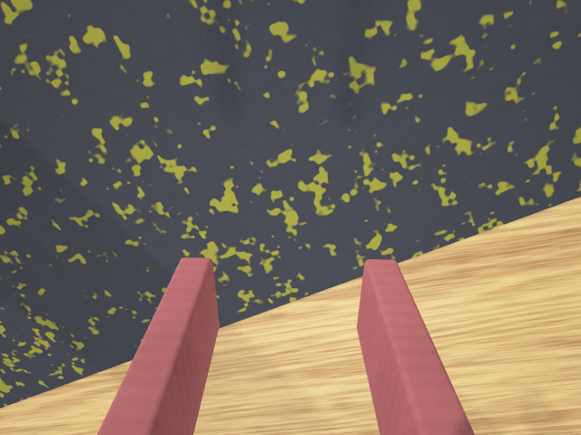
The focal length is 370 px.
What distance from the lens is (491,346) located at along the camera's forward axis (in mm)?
170

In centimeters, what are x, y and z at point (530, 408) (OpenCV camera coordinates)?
(12.2, 9.7, 18.9)

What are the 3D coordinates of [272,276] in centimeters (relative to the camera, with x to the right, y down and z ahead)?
(-0.7, 2.5, 15.4)

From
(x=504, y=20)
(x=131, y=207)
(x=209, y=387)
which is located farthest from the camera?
(x=209, y=387)

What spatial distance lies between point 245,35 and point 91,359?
0.165 metres

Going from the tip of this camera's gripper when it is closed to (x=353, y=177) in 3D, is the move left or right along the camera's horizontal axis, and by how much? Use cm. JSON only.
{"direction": "right", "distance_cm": 2.3}

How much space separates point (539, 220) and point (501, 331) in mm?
56

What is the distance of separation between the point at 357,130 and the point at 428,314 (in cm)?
8.9

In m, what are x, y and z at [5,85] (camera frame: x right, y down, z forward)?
(-0.093, -0.043, 0.122)

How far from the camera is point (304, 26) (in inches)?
4.37

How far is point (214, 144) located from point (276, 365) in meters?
0.112

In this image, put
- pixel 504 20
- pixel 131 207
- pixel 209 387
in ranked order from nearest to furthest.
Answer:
pixel 504 20 → pixel 131 207 → pixel 209 387

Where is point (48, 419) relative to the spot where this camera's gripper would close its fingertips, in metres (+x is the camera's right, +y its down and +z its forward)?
(-0.133, 0.096, 0.128)

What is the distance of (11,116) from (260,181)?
0.087 m

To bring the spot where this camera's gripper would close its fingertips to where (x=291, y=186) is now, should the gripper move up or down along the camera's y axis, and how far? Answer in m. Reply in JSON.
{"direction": "up", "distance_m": 0.028}

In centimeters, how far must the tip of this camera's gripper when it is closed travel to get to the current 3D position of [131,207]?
9.0

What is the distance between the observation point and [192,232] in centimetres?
14.6

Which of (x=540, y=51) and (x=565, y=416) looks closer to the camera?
(x=540, y=51)

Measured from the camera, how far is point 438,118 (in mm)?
122

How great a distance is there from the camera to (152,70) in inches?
4.64

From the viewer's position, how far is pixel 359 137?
12.6 centimetres

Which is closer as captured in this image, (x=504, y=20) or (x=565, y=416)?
(x=504, y=20)

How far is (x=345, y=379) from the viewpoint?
0.600 ft

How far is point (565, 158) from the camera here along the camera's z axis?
0.127 meters

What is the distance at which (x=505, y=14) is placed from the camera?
108mm

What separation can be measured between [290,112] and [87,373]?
0.165 metres

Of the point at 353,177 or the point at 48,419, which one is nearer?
the point at 353,177
